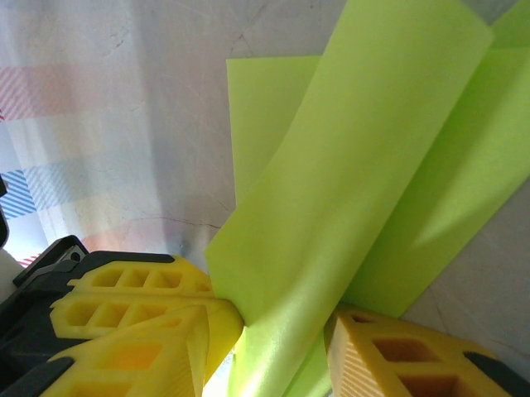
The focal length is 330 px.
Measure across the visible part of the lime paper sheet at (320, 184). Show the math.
True size ≈ 3.1 cm
Endpoints: (273, 157), (384, 221)
Apparent size = sqrt((384 - 273)^2 + (221 - 157)^2) = 128 px
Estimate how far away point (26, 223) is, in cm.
62.3
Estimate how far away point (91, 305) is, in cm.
11.5
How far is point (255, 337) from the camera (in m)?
0.108
